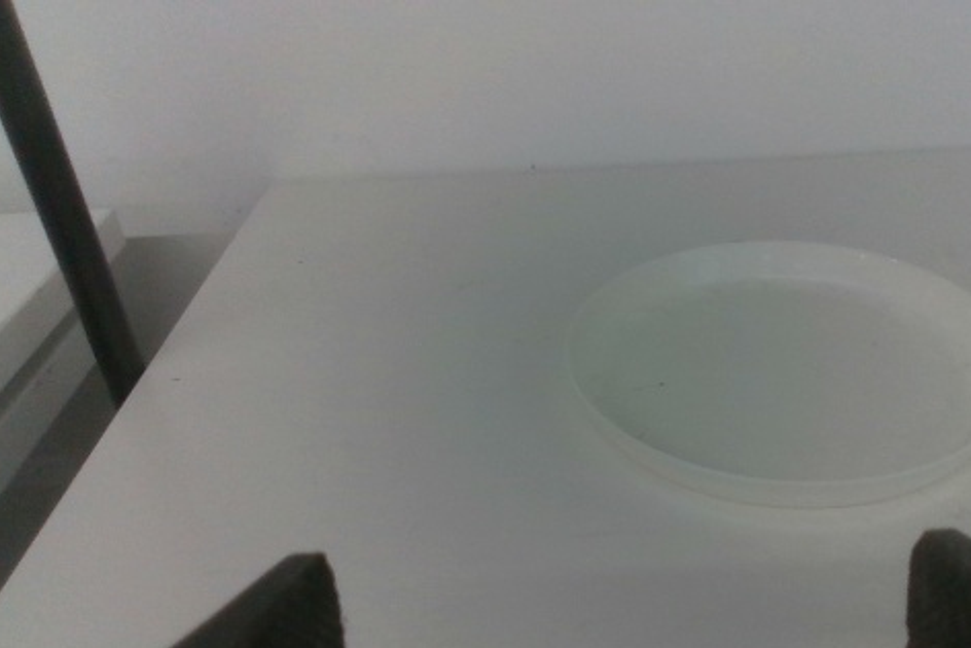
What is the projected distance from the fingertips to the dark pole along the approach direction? approximately 30.0 cm
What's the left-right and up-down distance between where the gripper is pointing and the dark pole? 24.1 cm to the left, 1.0 cm up
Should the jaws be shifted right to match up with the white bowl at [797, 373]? yep
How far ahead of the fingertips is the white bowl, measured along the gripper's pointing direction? approximately 27.6 cm
